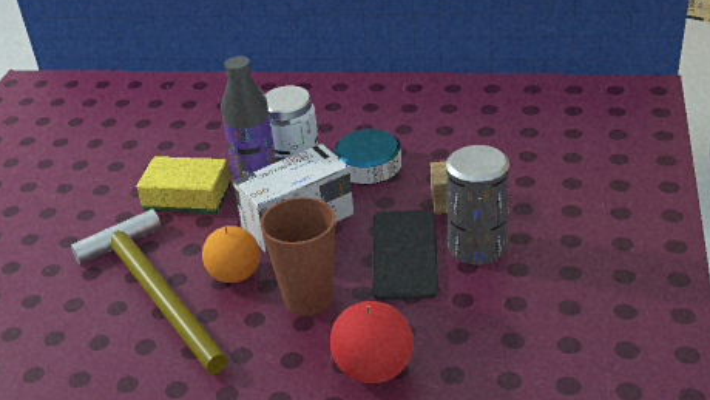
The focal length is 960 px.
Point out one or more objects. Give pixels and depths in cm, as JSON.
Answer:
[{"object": "cup", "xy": [303, 260], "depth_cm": 98.3}, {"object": "can", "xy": [477, 204], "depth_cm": 103.3}, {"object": "phone", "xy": [405, 255], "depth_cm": 109.8}, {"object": "sponge", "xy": [184, 184], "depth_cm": 119.1}]

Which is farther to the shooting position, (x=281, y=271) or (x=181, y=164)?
(x=181, y=164)

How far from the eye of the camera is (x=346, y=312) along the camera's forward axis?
3.088 ft

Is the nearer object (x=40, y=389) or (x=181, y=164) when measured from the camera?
(x=40, y=389)

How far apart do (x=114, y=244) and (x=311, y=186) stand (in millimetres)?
248

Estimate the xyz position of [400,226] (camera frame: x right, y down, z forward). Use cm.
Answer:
(5.3, 3.1, 114.1)

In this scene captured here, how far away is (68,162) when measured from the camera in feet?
4.350

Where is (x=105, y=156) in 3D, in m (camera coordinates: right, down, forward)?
(-0.352, -0.062, 1.331)

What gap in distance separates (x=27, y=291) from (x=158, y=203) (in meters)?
0.200

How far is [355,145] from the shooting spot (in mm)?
1237

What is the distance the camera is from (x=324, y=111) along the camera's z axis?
137.6 centimetres

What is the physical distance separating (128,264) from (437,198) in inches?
14.71

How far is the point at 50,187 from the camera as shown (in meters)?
1.280

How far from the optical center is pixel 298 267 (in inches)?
38.99

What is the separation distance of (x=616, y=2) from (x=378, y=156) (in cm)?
47.2

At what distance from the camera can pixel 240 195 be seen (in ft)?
3.714

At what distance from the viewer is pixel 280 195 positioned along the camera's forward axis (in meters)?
1.101
